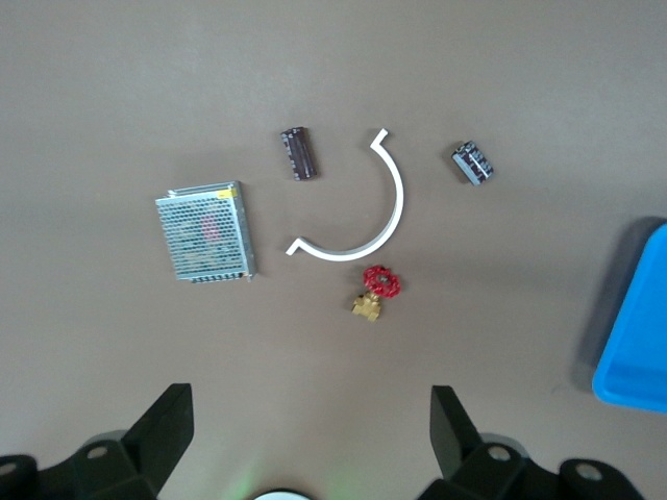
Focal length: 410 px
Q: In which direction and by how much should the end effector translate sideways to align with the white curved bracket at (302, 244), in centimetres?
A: Left: 3.5cm
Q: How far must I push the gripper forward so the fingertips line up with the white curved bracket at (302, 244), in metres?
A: ~0.367m
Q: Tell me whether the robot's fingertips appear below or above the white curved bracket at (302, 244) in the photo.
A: Below
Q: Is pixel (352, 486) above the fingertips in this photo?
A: No
